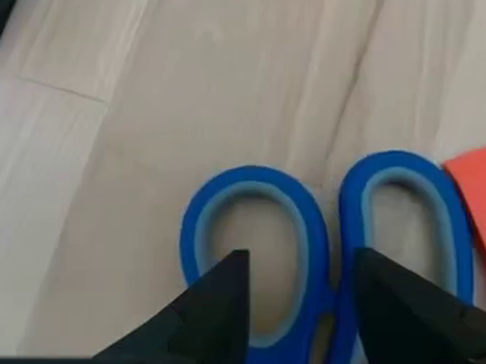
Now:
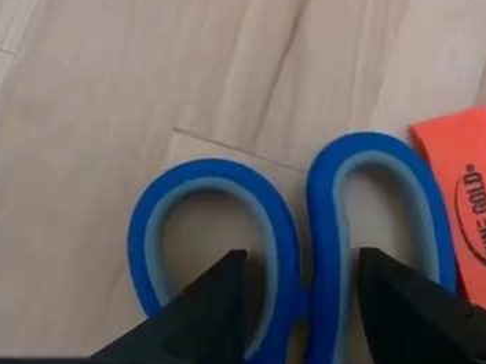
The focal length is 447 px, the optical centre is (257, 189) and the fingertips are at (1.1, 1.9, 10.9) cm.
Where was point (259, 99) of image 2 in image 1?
[326, 133]
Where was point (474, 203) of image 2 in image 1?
out of view
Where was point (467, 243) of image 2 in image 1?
out of view
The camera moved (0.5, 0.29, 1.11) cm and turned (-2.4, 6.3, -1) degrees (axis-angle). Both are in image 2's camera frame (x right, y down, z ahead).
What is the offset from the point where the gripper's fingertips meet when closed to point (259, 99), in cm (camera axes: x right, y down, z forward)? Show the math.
Match in image 1: (326, 133)
Lens distortion: small
With the camera's turn undone = (326, 133) rotated by (2.4, -6.3, 1) degrees = (278, 115)
Disparity in x = 278 - 259 = 19 px
Pixels from centre = 278 - 257 = 21 px
Depth = (focal length * move right - pixels from centre * move ahead) / disparity = (447 * 0.5 - 21 * 1.11) / 19 = (223.5 - 23.31) / 19 = 200.19 / 19 = 10.5 cm
Right of the camera = (x - centre x) * depth / focal length = (259 - 257) * 10.5 / 447 = 0.0 cm
Down from the camera = (y - centre y) * depth / focal length = (99 - 189) * 10.5 / 447 = -2.1 cm
Offset = (right, down, depth) - fingertips = (0.0, -2.1, 10.5) - (1.1, 1.9, 10.9) = (-1.1, -4.0, -0.4) cm
Would closing now pinch that exact spot? no
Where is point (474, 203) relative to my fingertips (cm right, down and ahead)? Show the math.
Match in image 1: out of view, so can't triangulate
Depth by eye ~ 10.5 cm
Right of the camera = (x - centre x) * depth / focal length = (474 - 257) * 10.5 / 447 = 5.1 cm
Down from the camera = (y - centre y) * depth / focal length = (203 - 189) * 10.5 / 447 = 0.3 cm
Offset = (right, down, depth) - fingertips = (5.1, 0.3, 10.5) - (1.1, 1.9, 10.9) = (4.0, -1.6, -0.4) cm
Would closing now pinch that exact spot? maybe
